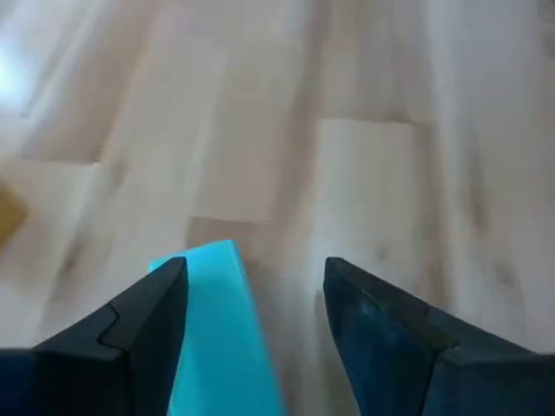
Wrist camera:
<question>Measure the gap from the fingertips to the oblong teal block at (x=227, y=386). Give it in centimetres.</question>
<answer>3.1 centimetres</answer>
